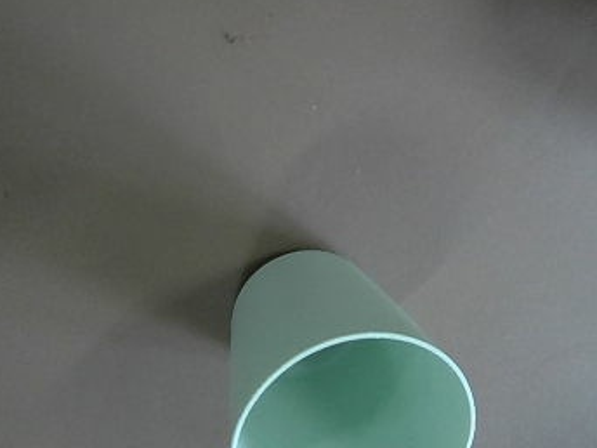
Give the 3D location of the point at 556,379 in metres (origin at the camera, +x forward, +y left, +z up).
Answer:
(0.352, -0.112, -0.067)

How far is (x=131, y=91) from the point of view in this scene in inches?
10.43

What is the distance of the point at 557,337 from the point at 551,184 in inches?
2.87

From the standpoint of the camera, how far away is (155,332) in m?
0.31

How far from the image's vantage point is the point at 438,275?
31.7cm

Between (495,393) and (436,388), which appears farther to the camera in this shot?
(495,393)

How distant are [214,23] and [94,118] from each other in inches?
2.01

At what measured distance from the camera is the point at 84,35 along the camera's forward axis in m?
0.26

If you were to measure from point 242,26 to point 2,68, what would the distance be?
0.253ft

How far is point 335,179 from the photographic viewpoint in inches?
11.48

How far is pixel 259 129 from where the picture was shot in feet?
0.91

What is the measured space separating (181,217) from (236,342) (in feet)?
0.16

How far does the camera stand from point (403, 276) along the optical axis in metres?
0.32

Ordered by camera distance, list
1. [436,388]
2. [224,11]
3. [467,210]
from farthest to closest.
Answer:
[467,210] > [436,388] > [224,11]

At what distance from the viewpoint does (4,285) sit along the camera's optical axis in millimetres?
289

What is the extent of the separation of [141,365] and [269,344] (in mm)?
79

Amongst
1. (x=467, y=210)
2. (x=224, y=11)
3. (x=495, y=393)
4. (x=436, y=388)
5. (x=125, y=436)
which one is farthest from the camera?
(x=495, y=393)

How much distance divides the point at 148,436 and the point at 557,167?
0.19 m

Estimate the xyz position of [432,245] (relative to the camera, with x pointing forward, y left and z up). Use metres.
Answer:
(0.311, -0.052, -0.008)

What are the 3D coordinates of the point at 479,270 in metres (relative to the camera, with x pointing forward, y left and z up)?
(0.320, -0.072, -0.018)

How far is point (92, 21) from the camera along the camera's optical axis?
25.3 centimetres

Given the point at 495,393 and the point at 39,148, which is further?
the point at 495,393

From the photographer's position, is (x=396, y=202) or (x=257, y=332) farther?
(x=396, y=202)
